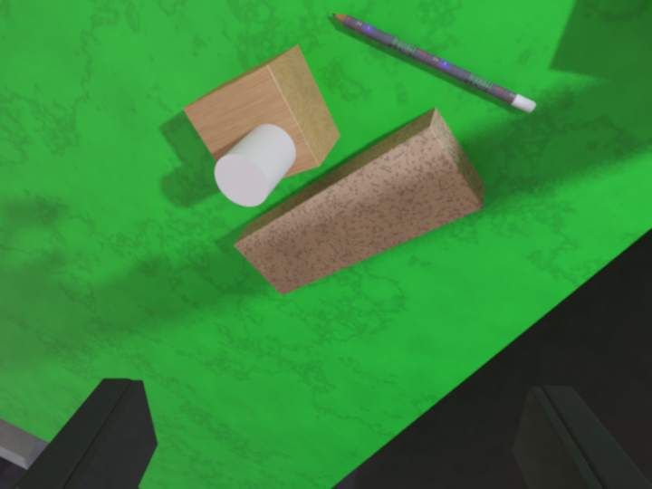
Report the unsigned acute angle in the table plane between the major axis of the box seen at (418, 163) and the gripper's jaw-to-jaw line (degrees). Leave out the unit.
40

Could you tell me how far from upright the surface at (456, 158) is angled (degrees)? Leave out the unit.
1

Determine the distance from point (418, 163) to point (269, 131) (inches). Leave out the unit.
4.1

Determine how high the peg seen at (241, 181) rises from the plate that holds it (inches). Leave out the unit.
1.9

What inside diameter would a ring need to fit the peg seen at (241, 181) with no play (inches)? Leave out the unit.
1.4

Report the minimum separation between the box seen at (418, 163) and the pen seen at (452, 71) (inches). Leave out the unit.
0.9

